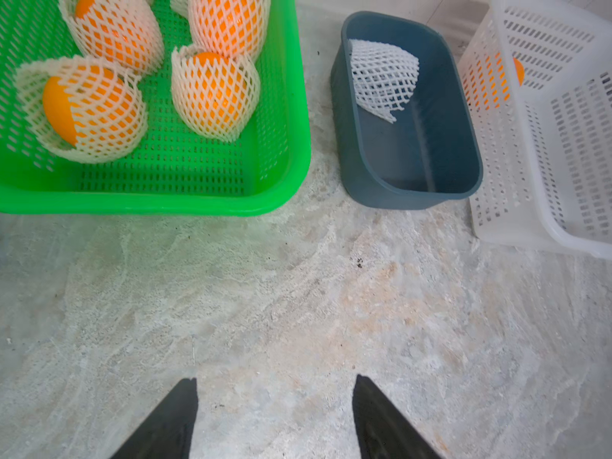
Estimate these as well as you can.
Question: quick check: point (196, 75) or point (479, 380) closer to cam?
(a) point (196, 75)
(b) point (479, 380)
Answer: (a) point (196, 75)

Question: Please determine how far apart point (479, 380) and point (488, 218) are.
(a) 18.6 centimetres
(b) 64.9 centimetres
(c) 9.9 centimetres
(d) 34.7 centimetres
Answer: (a) 18.6 centimetres

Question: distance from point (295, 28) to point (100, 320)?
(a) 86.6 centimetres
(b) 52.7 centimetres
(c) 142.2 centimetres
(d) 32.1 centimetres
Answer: (d) 32.1 centimetres

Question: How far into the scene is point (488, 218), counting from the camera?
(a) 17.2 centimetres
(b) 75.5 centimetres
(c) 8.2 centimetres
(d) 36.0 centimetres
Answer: (d) 36.0 centimetres

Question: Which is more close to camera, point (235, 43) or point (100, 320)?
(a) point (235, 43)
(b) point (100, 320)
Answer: (b) point (100, 320)

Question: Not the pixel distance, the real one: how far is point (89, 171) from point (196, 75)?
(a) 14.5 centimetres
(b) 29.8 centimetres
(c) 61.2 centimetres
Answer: (a) 14.5 centimetres

